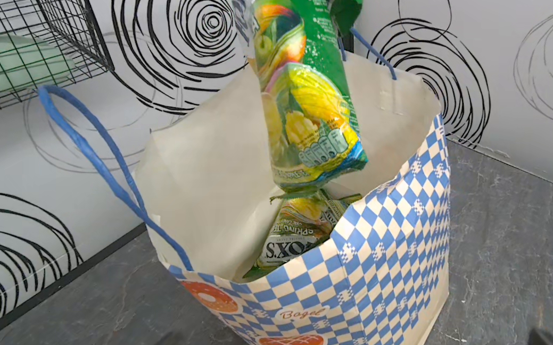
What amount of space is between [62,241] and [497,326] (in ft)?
2.026

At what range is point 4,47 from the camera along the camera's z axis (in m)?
0.324

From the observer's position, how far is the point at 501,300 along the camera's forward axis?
427 mm

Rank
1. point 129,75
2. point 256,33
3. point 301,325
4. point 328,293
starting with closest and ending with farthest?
1. point 256,33
2. point 328,293
3. point 301,325
4. point 129,75

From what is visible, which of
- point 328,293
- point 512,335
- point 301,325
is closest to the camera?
point 328,293

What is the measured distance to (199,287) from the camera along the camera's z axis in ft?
0.853

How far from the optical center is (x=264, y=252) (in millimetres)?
516

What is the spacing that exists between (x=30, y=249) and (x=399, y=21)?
71.0 centimetres

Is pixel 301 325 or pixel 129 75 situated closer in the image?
pixel 301 325

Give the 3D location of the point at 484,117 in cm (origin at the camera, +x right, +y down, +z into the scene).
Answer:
(41.9, -10.3, 64.1)

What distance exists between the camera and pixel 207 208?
453mm

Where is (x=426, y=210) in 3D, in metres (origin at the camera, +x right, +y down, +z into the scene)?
(0.128, 0.031, 0.286)

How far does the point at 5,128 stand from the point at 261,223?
0.326 meters

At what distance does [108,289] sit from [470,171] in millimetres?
591

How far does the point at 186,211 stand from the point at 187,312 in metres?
0.167

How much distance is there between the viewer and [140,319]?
0.526 m

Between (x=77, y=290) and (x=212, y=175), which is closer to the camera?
(x=212, y=175)

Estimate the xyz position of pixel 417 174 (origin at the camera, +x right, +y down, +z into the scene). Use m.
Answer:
(0.119, 0.002, 0.283)

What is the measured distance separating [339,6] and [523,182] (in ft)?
1.777

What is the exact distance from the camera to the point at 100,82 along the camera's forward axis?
55.9cm

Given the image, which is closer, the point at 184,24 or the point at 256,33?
the point at 256,33

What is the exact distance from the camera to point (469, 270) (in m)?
0.464

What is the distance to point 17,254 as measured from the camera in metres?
0.589
